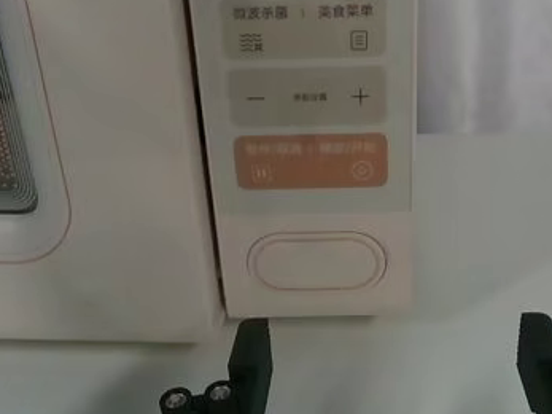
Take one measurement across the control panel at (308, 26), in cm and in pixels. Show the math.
Actual size ≈ 7.9 cm
Opposite edges: (194, 29), (415, 25)
Size in pixels = √((415 − 194)² + (29 − 25)²) = 221 px
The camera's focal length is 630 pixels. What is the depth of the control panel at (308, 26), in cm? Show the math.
Distance from the camera = focal length × actual size ÷ size in pixels = 630 × 7.9 ÷ 221 = 22.5 cm
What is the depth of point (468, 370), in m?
0.263
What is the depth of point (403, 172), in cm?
24.8
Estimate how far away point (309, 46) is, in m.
0.228
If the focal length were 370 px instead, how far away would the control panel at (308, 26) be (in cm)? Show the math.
Distance from the camera = focal length × actual size ÷ size in pixels = 370 × 7.9 ÷ 221 = 13.2 cm
